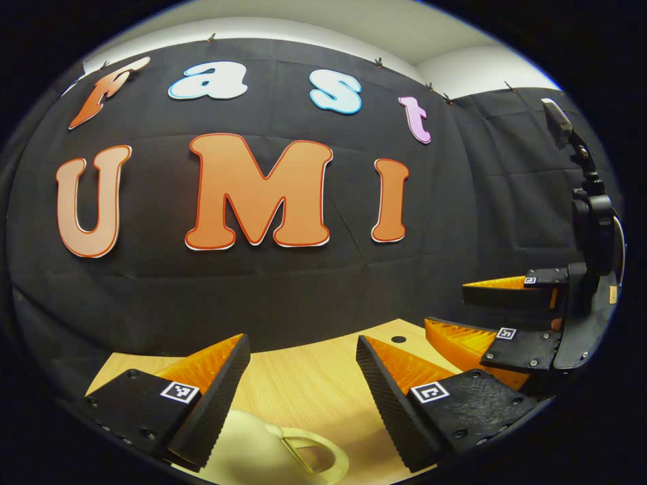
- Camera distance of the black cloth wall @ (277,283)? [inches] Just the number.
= 21.6
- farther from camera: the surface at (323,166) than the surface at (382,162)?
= no
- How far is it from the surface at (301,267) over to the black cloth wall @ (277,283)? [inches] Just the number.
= 3.2
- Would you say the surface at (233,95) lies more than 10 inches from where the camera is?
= yes
